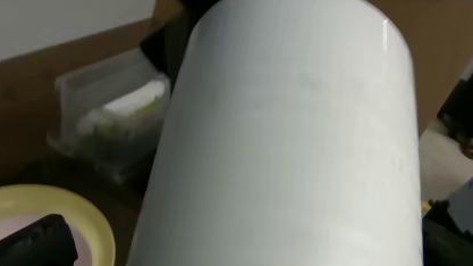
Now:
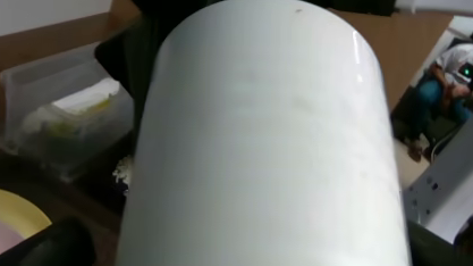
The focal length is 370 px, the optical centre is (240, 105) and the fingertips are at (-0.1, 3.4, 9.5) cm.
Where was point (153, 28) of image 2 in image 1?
[191, 20]
